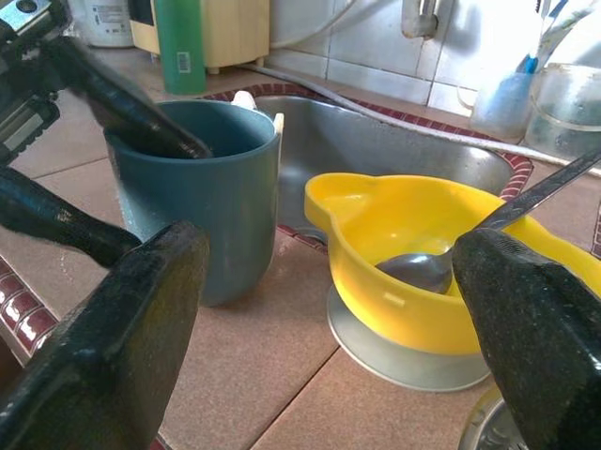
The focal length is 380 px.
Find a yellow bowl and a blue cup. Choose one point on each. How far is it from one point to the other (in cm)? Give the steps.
Yellow bowl: pixel (374, 219), depth ≈ 22.7 cm
Blue cup: pixel (223, 192), depth ≈ 16.2 cm
Gap across the image ≈ 7.8 cm
Depth gap = 22.7 - 16.2 = 6.5 cm
Straight-line distance = √(gap across the image² + depth gap²) = √(7.8² + 6.5²) = 10.2 cm
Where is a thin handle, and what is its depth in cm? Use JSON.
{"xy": [518, 206], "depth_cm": 20.0}
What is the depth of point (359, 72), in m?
0.630
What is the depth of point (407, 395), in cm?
17.9
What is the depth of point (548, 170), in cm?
40.8
